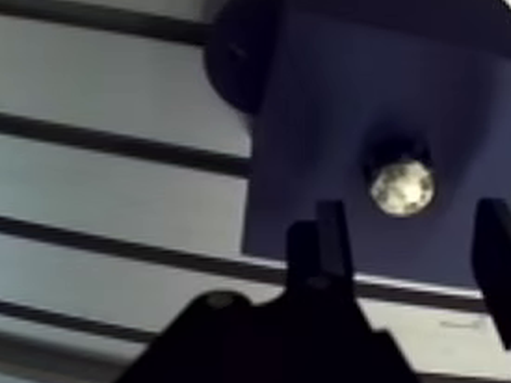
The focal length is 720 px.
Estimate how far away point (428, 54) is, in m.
0.175
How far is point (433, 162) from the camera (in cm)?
18.8
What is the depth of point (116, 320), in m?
0.314
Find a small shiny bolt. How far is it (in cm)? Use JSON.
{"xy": [400, 183], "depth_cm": 18.1}
